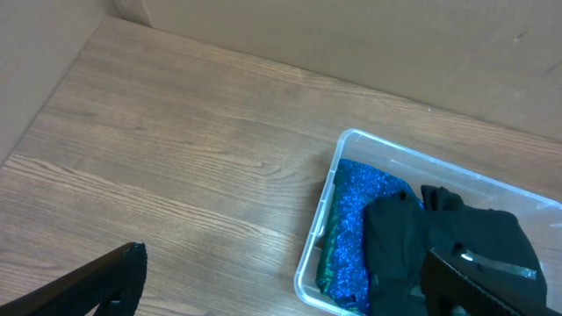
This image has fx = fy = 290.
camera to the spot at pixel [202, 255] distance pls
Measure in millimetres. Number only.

514

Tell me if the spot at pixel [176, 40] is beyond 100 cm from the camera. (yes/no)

no

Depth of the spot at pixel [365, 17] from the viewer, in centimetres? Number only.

51.6

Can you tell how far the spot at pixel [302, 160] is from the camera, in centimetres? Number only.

59.8

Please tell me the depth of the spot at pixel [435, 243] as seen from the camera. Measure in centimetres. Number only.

38.4

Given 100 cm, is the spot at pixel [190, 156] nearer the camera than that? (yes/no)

yes

